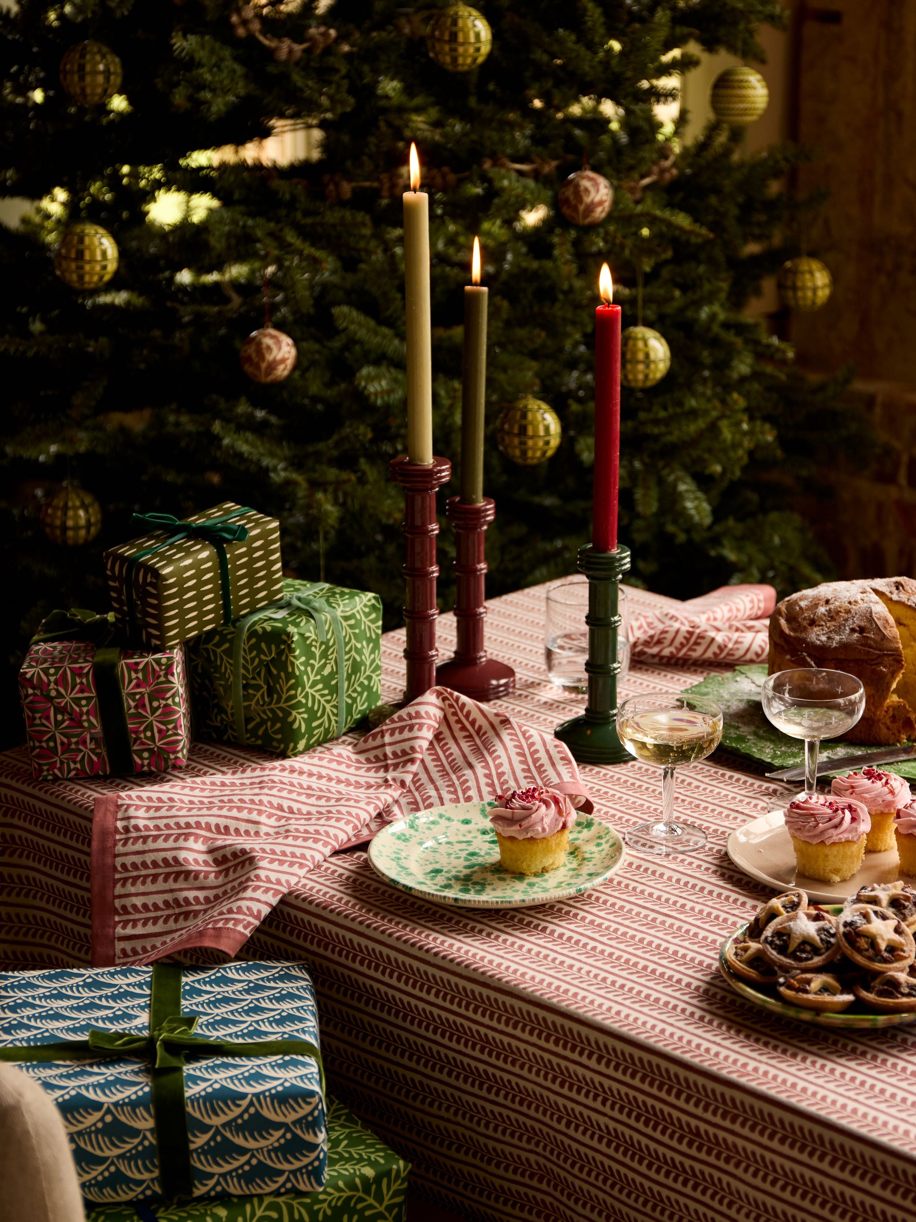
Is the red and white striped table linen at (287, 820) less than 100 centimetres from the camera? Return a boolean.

false

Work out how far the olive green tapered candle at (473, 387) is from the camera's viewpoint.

197 centimetres

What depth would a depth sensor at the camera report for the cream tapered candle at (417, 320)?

193 centimetres

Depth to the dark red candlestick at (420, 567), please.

197 centimetres

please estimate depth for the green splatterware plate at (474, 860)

170 centimetres

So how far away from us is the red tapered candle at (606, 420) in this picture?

184 centimetres

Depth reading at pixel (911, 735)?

191 centimetres

